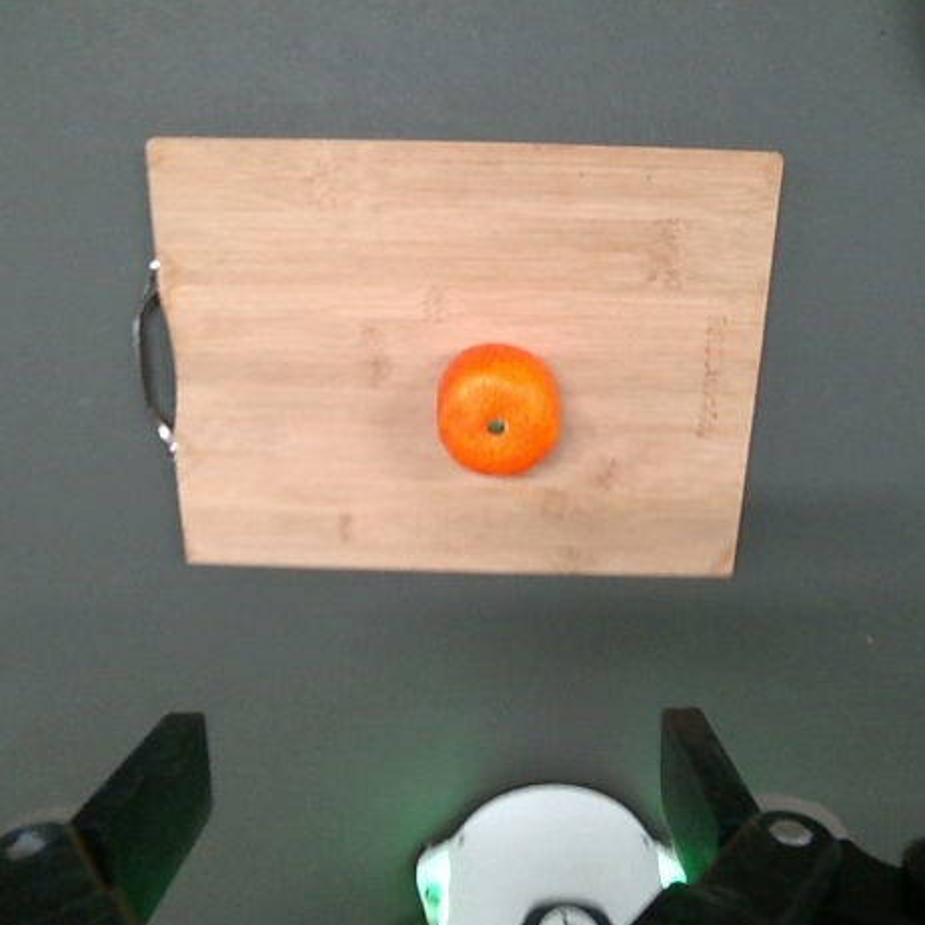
If each were laid down on its own shelf, which would need the shorter shelf, the wooden cutting board seen at (331, 269) or the orange seen at (495, 397)? -> The orange.
If a label said the orange seen at (495, 397) is shorter than the wooden cutting board seen at (331, 269), would the label be inaccurate? -> No.
